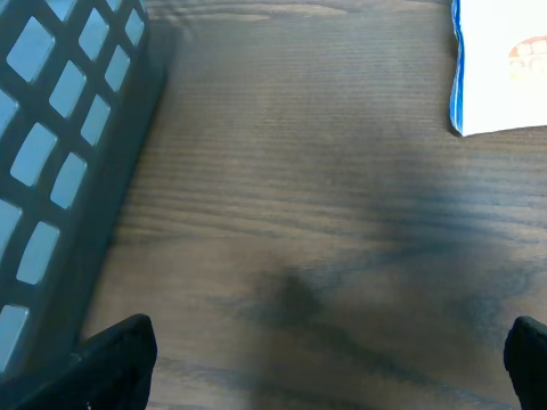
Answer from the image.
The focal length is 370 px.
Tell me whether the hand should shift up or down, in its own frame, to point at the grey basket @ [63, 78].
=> up
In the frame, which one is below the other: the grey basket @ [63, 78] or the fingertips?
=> the fingertips
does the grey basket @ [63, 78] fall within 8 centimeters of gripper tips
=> no
